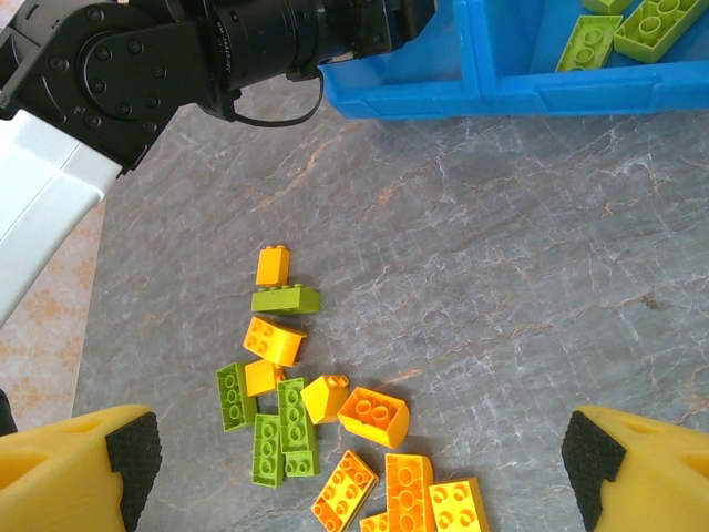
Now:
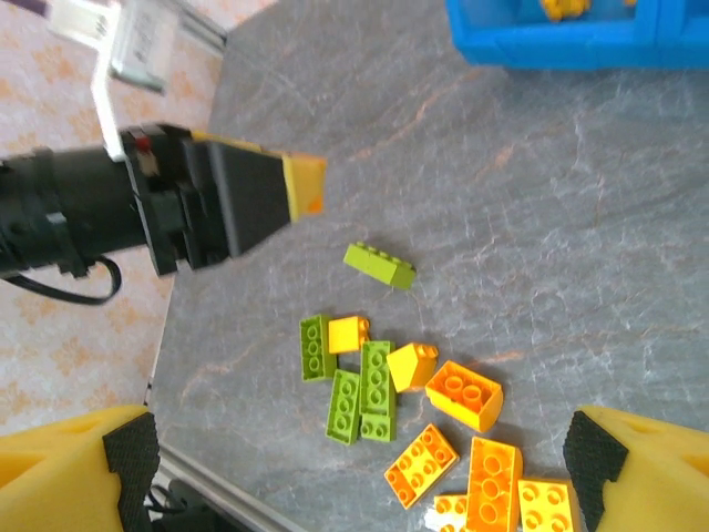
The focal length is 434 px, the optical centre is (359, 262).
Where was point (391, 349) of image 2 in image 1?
[304, 384]
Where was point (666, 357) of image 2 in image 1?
[531, 352]
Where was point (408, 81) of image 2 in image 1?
[297, 135]
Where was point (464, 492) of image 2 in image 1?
[385, 509]
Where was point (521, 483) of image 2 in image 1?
[431, 488]
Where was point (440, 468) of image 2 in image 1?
[361, 490]
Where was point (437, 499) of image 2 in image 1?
[362, 522]
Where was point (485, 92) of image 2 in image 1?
[364, 141]
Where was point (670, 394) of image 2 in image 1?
[538, 382]
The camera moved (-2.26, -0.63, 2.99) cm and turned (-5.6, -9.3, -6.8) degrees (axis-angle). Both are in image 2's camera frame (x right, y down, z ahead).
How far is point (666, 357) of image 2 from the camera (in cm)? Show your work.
Match in image 1: (531, 352)
Lens distortion: small
Corrected for the turn = (531, 352) rotated by (5.6, 9.3, 6.8) degrees = (604, 339)
Shift in x = 604 − 666 = -62 px
Pixels from centre = 604 − 359 = 245 px
Depth = (focal length × move right − pixels from centre × move ahead) / shift = (434 × (-2.26) − 245 × 2.99) / (-62) = (-980.84 − 732.55) / (-62) = -1713.39 / (-62) = 27.6 cm
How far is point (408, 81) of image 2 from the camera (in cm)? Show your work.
Match in image 1: (297, 135)
Lens distortion: small
Corrected for the turn = (297, 135) rotated by (5.6, 9.3, 6.8) degrees = (385, 86)
Shift in x = 385 − 408 = -23 px
Pixels from centre = 385 − 359 = 26 px
Depth = (focal length × move right − pixels from centre × move ahead) / shift = (434 × (-2.26) − 26 × 2.99) / (-23) = (-980.84 − 77.74) / (-23) = -1058.58 / (-23) = 46.0 cm
